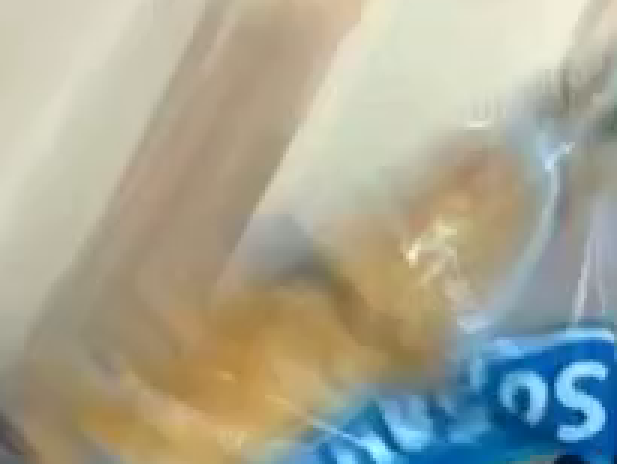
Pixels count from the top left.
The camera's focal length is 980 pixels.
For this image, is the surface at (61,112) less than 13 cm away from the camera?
Nope
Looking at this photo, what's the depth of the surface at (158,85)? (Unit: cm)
21.9 cm
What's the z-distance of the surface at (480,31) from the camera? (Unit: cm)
21.3 cm
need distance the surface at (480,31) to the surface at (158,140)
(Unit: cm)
7.1 cm
